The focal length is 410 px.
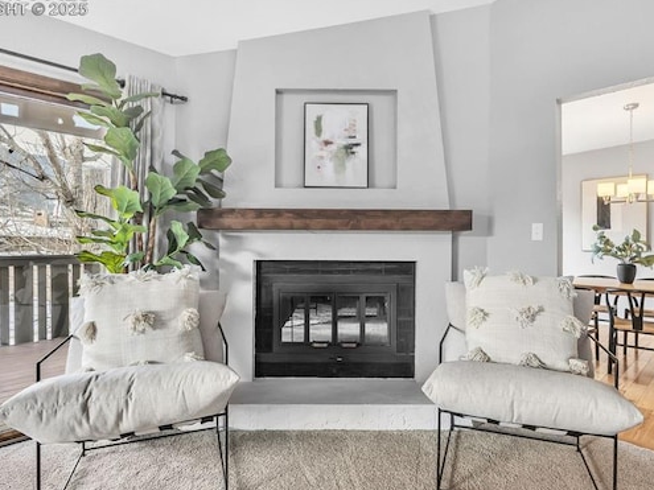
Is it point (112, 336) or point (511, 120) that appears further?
point (511, 120)

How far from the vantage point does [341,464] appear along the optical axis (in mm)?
2040

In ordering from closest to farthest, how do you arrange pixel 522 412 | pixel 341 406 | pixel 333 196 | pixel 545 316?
pixel 522 412, pixel 545 316, pixel 341 406, pixel 333 196

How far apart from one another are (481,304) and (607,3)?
6.56ft

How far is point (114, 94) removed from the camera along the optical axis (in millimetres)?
2534

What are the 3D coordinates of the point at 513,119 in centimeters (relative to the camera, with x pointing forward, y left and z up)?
(283, -130, 87)

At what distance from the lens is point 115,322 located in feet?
6.71

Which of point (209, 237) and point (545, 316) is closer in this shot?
point (545, 316)

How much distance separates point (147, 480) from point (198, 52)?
2735 mm

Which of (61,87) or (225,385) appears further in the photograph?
(61,87)

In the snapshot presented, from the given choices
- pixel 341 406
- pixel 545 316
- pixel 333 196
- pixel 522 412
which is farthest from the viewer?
pixel 333 196

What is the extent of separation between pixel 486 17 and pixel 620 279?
2711 mm

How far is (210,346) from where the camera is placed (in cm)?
225

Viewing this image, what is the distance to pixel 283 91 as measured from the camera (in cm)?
303

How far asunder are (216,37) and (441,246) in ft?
7.01

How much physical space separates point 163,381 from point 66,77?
209 centimetres

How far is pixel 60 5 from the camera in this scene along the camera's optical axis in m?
2.53

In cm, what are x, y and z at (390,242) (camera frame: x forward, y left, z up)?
(289, -45, 2)

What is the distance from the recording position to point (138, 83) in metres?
2.84

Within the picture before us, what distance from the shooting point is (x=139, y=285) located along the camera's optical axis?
214cm

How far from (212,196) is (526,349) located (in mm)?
2082

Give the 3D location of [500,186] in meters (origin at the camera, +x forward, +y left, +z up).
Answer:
(2.86, -1.22, 0.41)

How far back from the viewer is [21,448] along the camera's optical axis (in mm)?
2363
